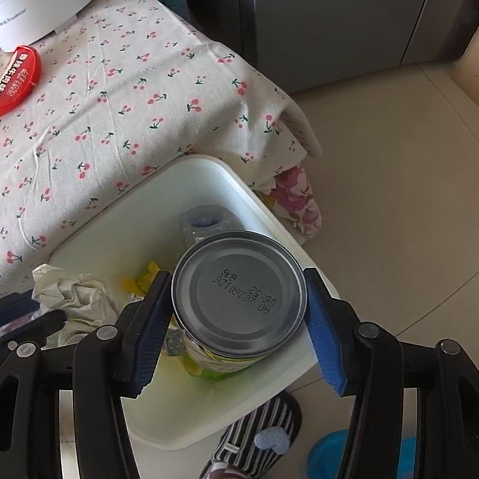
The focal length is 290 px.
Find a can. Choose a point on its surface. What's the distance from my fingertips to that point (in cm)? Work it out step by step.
Where the fingertips would meet: pixel (240, 281), depth ~ 12.9 cm
Can: pixel (237, 288), depth ~ 10.4 cm
Ahead = object depth - fingertip depth = 10.4 - 12.9 = -2.5 cm
Right of the fingertips ~ -0.1 cm
Down from the fingertips ~ -0.5 cm
Straight-line distance = sqrt(ahead**2 + right**2 + down**2) = sqrt((-2.5)**2 + (-0.1)**2 + (-0.5)**2) = 2.6 cm
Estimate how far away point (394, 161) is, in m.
0.55
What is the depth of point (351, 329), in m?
0.08
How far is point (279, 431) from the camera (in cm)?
34.3
